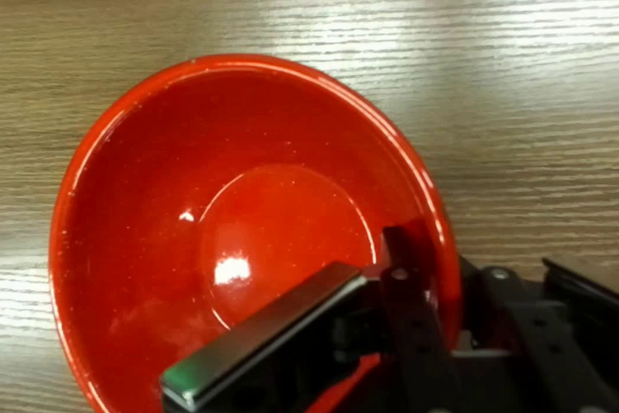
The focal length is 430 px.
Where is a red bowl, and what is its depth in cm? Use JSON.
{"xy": [244, 174], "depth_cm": 20.3}
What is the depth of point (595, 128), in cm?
18.9
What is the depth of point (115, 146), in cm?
15.5
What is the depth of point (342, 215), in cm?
19.9
